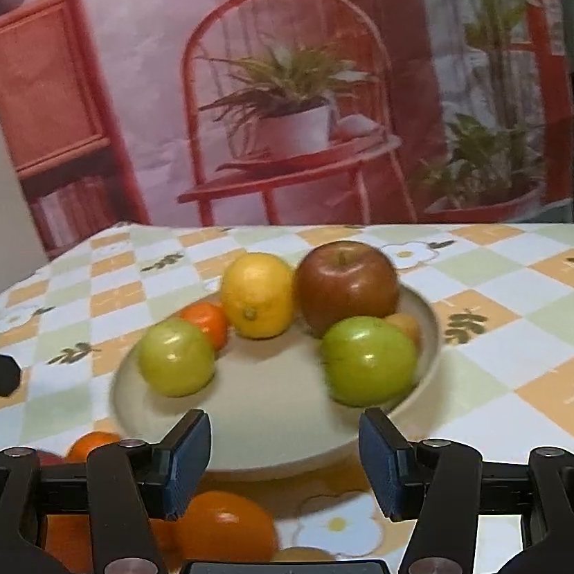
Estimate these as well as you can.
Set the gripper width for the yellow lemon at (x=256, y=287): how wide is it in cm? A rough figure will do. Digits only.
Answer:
5
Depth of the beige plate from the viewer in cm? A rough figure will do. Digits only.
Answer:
27
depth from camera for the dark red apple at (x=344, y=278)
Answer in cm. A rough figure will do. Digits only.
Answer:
29
